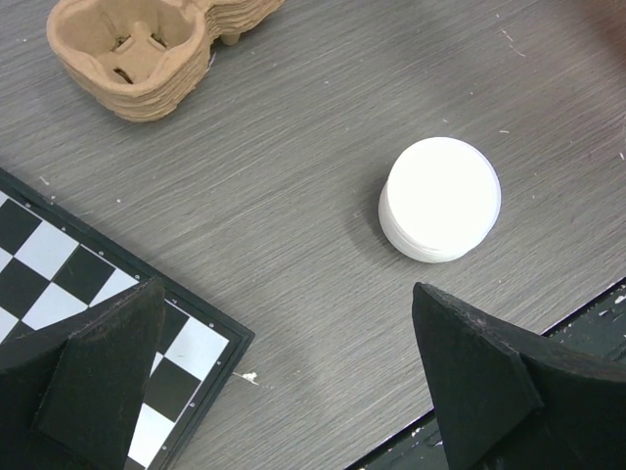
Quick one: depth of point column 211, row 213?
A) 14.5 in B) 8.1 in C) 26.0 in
A)
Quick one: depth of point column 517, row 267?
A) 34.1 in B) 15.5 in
B)
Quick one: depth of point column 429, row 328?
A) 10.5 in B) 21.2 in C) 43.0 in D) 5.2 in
D)
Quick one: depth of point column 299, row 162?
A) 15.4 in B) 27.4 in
A)
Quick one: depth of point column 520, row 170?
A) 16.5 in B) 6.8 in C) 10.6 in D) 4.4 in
A)
